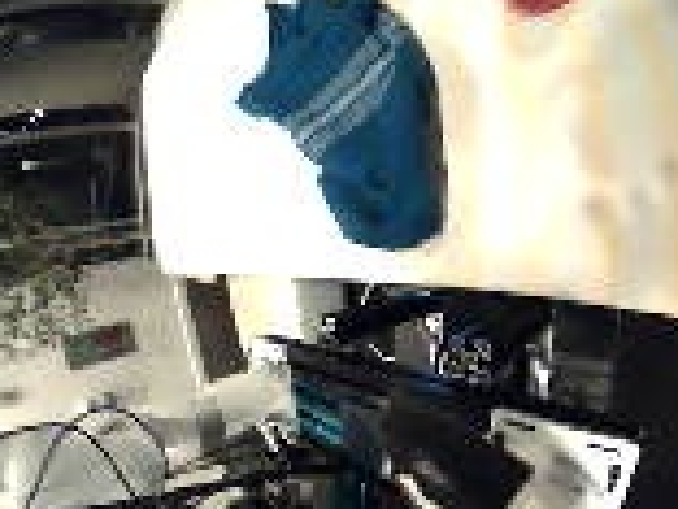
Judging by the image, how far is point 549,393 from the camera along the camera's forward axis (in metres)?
0.53

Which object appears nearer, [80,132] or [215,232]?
[215,232]

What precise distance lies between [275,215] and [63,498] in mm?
528

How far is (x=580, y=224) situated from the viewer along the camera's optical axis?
25.7 cm

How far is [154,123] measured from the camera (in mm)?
1213

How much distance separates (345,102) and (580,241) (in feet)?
0.97

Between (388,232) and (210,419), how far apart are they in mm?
378

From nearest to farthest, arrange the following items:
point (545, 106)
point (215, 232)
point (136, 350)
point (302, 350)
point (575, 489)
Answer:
point (575, 489), point (545, 106), point (302, 350), point (215, 232), point (136, 350)

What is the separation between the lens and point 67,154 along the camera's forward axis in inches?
99.32

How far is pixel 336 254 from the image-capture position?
1.607ft

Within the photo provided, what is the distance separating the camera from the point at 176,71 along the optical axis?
0.97 meters

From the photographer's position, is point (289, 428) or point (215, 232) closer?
point (289, 428)

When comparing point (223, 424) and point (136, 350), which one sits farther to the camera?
point (136, 350)

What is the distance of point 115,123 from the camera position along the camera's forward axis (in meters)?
2.66

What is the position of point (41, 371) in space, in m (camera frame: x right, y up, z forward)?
(-2.496, -0.830, 2.018)

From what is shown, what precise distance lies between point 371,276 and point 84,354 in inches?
118.38

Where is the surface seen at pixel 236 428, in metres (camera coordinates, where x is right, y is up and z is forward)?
(-0.168, -0.277, 0.474)

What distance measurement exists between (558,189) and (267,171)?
475 mm

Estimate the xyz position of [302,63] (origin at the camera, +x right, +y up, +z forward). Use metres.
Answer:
(-0.045, 0.254, 0.418)

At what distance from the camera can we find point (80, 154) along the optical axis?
102.66 inches

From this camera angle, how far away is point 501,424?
25.3cm

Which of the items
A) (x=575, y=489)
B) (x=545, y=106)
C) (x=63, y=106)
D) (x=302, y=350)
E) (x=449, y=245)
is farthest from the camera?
(x=63, y=106)

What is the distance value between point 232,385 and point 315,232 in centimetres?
28.3
